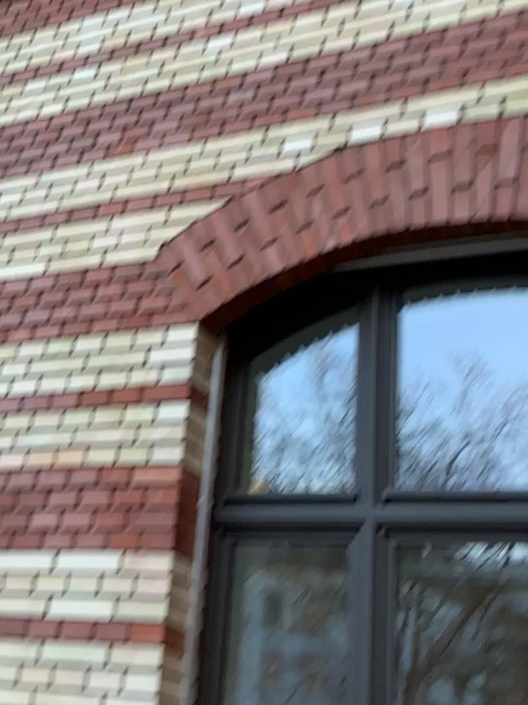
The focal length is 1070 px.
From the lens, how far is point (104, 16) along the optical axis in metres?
4.51

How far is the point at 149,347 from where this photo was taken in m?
3.73

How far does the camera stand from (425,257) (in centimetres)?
360

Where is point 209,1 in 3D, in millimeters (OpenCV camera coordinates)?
(-218, -1431, 4255)

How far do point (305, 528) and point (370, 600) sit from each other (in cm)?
32

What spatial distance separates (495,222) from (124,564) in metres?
1.61

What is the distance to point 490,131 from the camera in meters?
3.50

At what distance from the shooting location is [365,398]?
355 cm

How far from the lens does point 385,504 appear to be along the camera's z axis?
3.37 m

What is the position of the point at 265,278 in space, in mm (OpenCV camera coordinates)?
(3, -257, 3666)

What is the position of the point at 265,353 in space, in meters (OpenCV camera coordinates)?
(0.00, 0.00, 3.92)

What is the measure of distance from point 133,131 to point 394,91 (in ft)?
3.58

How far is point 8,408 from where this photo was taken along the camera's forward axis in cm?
390

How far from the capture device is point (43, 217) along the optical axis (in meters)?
4.20

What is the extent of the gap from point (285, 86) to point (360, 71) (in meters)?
0.29

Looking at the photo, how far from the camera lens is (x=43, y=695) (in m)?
3.39
